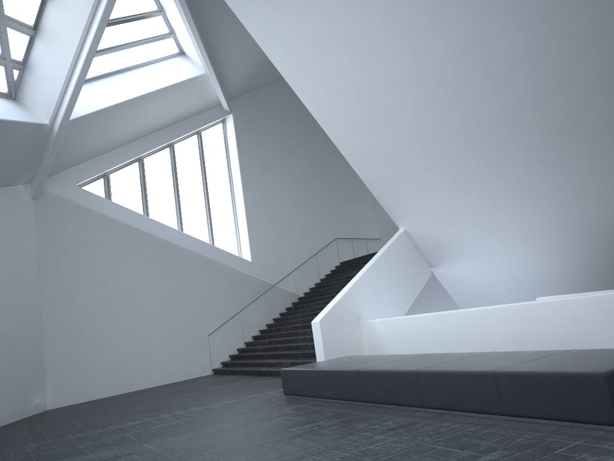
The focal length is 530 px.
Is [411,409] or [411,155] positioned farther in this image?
[411,155]

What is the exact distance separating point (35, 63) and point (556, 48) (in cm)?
1117

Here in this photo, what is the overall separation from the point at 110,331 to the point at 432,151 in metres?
10.2

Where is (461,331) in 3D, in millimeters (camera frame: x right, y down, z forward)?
(3106, 2024, 10654)

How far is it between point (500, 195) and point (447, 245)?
4.09 m

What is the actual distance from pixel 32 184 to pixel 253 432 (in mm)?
10691

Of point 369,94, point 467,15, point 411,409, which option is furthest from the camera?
point 369,94

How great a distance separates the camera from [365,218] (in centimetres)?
2579

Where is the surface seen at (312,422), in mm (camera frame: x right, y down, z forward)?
(76, 2553, 7085)

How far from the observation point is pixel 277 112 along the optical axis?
22726 mm

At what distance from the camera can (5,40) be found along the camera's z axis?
1135cm

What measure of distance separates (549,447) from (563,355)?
159cm

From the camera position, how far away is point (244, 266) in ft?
64.2

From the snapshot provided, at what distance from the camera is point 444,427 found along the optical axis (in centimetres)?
577

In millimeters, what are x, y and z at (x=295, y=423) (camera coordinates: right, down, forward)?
(-158, 2602, 7178)

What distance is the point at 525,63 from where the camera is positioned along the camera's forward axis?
8820mm

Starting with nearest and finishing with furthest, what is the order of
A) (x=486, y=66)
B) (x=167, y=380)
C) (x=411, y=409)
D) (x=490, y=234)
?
1. (x=411, y=409)
2. (x=486, y=66)
3. (x=490, y=234)
4. (x=167, y=380)

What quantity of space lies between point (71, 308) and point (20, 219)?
108 inches

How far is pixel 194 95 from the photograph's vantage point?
18237 millimetres

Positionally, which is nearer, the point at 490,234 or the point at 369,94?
the point at 369,94

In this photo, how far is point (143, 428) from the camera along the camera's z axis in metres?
8.56

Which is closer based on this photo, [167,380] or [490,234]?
[490,234]

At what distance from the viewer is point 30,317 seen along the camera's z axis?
1352 centimetres
